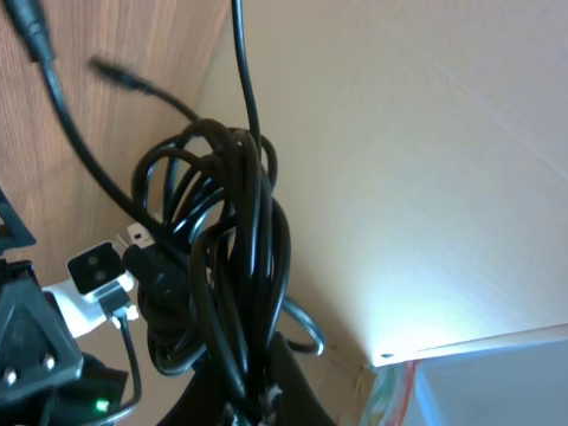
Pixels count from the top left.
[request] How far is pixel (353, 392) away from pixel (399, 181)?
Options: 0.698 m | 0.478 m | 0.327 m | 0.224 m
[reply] 0.698 m
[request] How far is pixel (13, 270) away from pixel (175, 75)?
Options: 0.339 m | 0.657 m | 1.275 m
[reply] 0.339 m
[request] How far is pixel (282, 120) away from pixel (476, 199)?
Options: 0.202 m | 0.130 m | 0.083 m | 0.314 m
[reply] 0.314 m
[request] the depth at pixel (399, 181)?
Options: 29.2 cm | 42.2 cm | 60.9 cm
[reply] 60.9 cm
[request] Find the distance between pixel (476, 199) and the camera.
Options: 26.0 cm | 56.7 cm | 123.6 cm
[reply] 56.7 cm
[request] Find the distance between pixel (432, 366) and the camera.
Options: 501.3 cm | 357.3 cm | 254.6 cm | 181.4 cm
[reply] 254.6 cm
